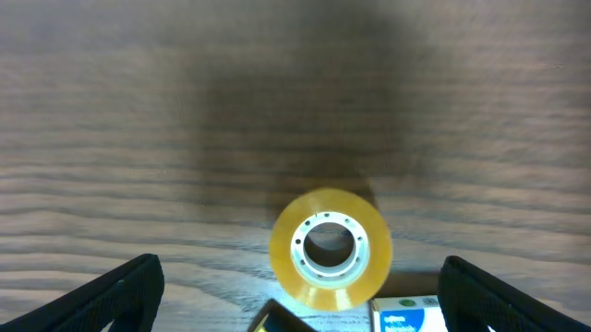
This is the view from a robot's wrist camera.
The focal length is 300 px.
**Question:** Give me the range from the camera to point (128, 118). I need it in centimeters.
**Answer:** 16.1 cm

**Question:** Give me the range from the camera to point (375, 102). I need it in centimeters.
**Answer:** 15.3 cm

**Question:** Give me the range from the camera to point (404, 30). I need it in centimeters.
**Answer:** 15.2 cm

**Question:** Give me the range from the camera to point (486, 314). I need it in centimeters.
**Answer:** 7.4 cm

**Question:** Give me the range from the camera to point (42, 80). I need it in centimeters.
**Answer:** 16.5 cm

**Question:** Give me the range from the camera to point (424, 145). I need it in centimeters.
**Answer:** 15.1 cm

